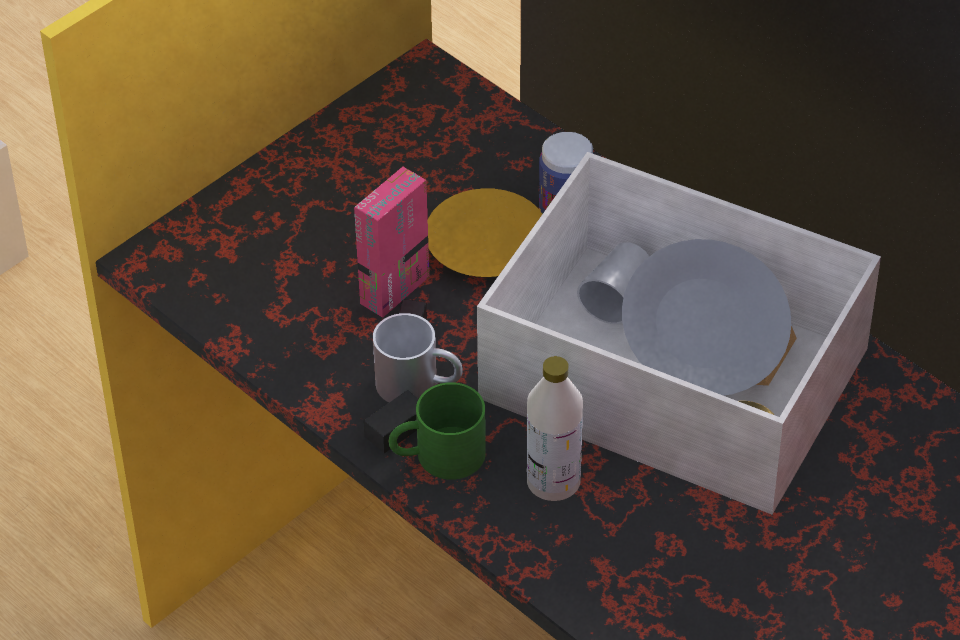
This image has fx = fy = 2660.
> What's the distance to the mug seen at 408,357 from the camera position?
11.0 feet
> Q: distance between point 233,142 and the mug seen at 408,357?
1.4 feet
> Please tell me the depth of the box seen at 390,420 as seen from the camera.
10.7 feet
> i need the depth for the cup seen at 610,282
11.0 feet
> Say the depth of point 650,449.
10.6 feet
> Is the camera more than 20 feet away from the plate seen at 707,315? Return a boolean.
False
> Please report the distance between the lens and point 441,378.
10.9 feet
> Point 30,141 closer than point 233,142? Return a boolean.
False
